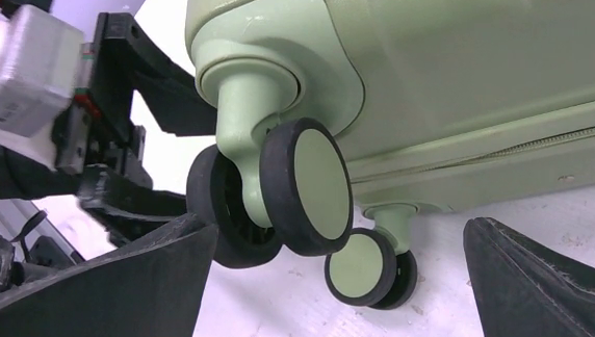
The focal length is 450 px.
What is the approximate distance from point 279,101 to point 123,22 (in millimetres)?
142

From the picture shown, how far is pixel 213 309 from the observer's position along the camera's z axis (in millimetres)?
432

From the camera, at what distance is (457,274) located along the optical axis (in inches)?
12.88

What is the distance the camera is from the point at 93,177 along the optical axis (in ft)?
0.74

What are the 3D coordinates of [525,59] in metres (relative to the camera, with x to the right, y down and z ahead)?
(0.087, -0.041, 0.163)

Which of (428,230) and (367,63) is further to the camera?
(428,230)

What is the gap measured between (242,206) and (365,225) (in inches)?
8.41

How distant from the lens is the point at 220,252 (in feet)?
0.58

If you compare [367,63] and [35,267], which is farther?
[35,267]

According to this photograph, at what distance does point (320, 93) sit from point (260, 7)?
0.135 feet

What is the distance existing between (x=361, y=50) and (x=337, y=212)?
0.06 m

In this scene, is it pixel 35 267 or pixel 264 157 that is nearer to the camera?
pixel 264 157

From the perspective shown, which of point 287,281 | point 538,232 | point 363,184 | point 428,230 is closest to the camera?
point 363,184

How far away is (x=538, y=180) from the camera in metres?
0.27

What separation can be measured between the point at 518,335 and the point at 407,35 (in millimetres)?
105

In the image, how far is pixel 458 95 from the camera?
184 mm

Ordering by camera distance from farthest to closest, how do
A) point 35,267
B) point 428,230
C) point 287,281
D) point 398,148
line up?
point 35,267 → point 287,281 → point 428,230 → point 398,148

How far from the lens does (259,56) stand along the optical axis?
0.569 ft

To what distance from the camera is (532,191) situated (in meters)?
0.30

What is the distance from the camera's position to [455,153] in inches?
8.60

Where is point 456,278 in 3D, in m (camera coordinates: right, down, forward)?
(0.119, 0.082, 0.326)

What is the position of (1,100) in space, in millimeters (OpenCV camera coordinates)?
(-114, -27, 187)

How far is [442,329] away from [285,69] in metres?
0.24
